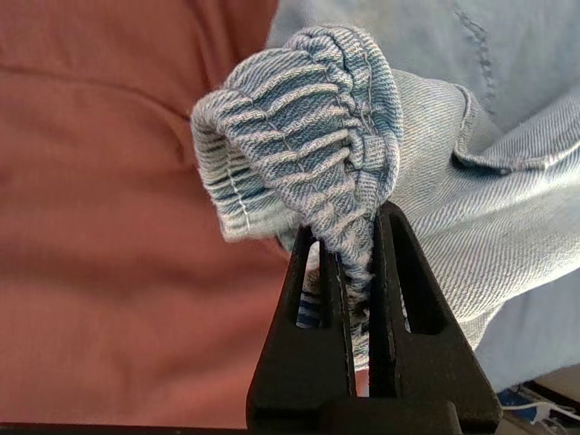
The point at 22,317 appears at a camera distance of 20.3cm.
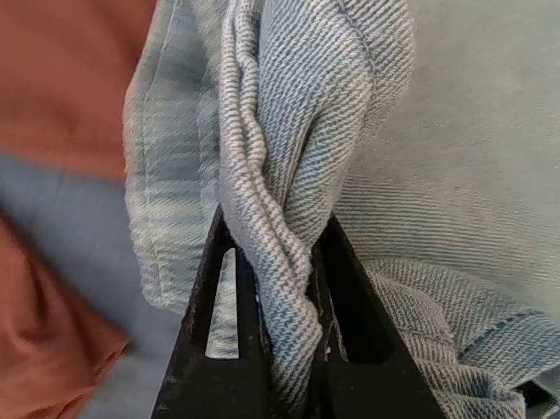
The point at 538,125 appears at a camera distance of 22.3cm.
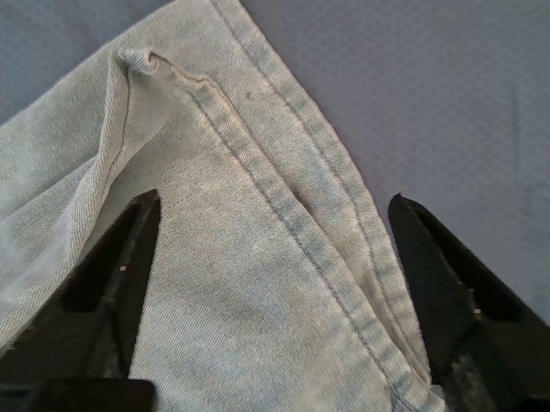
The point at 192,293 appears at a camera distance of 20.6cm.
